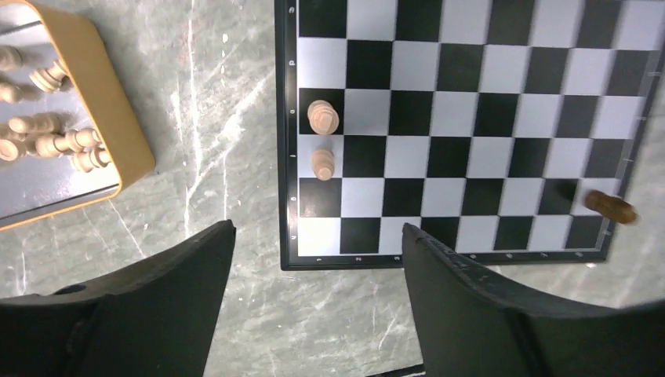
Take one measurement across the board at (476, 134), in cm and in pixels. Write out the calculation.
Physical size ≈ 27.7 cm
Endpoints: (277, 134), (641, 134)
Apparent size = 641 - 277 = 364 px
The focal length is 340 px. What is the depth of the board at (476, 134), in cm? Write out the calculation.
Distance from the camera = focal length · physical size / apparent size = 340 · 27.7 / 364 = 25.9 cm
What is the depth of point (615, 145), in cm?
26.0
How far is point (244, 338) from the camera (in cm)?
30.7
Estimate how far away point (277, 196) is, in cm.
26.9
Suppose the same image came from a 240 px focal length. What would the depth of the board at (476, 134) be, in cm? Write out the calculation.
Distance from the camera = focal length · physical size / apparent size = 240 · 27.7 / 364 = 18.3 cm
